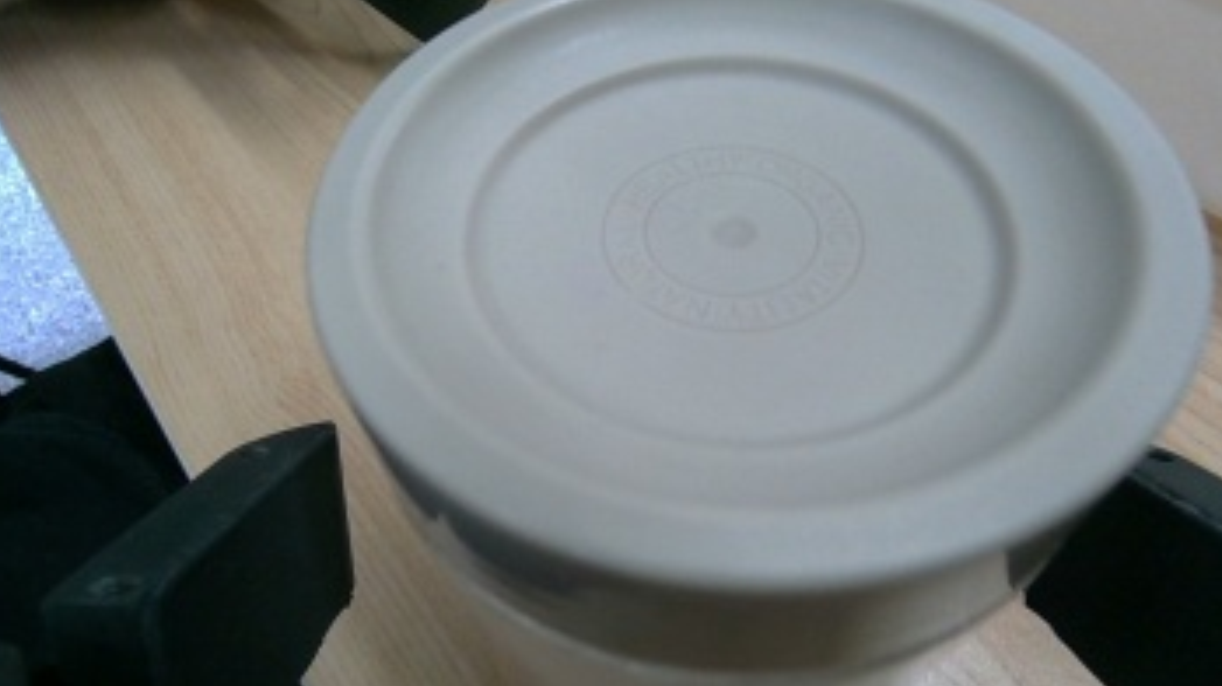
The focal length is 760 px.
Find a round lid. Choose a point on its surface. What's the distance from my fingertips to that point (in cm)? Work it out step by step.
Where the fingertips would meet: pixel (678, 456), depth ≈ 11.2 cm
Round lid: pixel (761, 274), depth ≈ 7.1 cm
Forward = object depth − fingertip depth = 7.1 − 11.2 = -4.1 cm
Right of the fingertips ≈ 0.4 cm
Down from the fingertips ≈ -1.9 cm
Straight-line distance = √(forward² + right² + down²) = √((-4.1)² + 0.4² + (-1.9)²) = 4.5 cm
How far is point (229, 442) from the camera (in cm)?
16.0
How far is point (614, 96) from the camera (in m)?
0.085
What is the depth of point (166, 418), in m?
0.164
